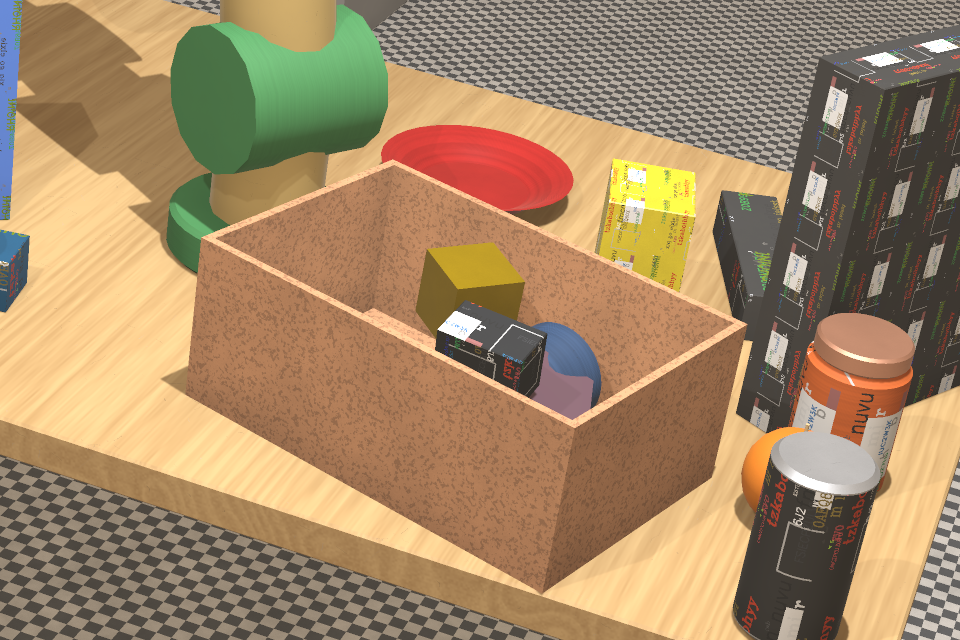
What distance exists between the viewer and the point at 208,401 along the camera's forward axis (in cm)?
154.8

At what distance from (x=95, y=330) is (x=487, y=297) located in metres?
0.291

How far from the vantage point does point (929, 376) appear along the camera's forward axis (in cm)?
169.7

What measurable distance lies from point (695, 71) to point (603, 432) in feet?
8.987

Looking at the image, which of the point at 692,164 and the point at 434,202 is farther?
the point at 692,164

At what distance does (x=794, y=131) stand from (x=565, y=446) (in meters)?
2.604

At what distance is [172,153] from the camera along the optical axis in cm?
188.5

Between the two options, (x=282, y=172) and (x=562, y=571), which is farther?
(x=282, y=172)

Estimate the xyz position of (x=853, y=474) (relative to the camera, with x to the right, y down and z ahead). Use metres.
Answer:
(0.220, 0.091, 1.359)

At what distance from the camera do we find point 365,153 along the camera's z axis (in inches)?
76.40

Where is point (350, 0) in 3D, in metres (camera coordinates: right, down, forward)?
(-0.216, -0.532, 3.848)

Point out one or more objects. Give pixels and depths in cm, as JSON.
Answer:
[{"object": "jar", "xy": [856, 383], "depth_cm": 151.6}, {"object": "plate", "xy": [484, 164], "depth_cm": 194.6}]

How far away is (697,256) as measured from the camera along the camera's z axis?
1.863 m

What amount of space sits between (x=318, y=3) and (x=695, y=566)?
0.491 m

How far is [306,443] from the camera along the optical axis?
150.4 cm

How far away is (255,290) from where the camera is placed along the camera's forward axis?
4.883 ft

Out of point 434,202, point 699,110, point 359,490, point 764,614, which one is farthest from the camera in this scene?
point 699,110

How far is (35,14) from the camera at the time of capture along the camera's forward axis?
2.096m
